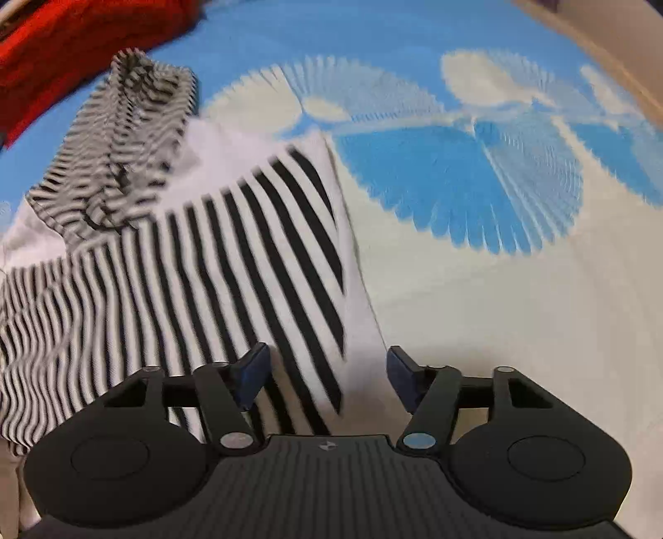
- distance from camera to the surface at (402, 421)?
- 0.163 metres
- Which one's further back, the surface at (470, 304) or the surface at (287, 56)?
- The surface at (287, 56)
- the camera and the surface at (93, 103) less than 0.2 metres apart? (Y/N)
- N
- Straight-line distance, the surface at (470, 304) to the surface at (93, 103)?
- 0.549 metres
